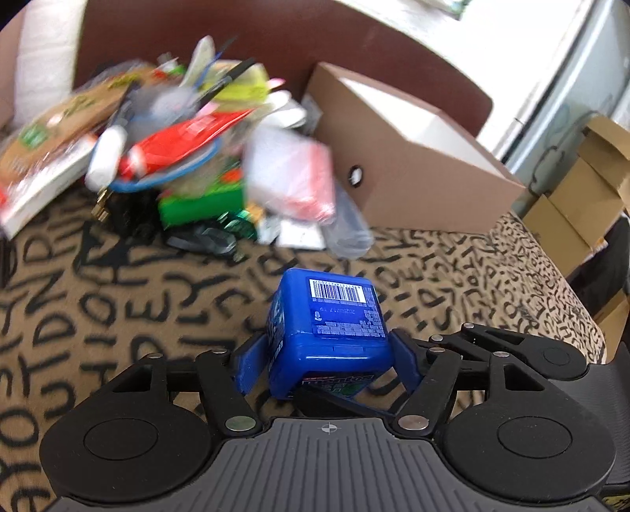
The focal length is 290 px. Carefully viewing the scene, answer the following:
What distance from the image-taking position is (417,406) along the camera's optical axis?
67 mm

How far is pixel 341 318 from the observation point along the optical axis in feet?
0.43

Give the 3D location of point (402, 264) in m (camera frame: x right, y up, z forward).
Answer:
(0.082, 0.003, 0.310)

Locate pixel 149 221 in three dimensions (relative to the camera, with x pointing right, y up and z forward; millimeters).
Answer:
(-130, 33, 186)

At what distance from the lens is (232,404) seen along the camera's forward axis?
68mm

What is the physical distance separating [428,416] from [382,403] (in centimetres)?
13.7

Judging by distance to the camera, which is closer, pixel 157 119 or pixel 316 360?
pixel 316 360

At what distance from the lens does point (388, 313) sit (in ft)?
0.82

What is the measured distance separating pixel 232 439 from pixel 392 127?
0.28m

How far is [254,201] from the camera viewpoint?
240 millimetres

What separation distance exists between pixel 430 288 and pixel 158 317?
25.8 centimetres

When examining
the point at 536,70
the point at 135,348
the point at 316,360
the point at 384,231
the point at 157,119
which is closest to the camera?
the point at 316,360

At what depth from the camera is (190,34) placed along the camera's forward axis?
27.9 centimetres

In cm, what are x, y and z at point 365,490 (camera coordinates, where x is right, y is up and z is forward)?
(0.7, -4.0, 4.1)

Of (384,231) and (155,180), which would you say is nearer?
(155,180)

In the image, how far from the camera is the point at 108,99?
18.8 centimetres

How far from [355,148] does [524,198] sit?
1.19 meters

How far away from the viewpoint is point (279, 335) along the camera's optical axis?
128 millimetres

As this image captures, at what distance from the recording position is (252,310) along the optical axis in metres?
0.20

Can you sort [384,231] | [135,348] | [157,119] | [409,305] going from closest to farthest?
[135,348] → [157,119] → [409,305] → [384,231]

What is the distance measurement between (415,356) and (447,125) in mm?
568

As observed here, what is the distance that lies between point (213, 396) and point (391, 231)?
1.020ft
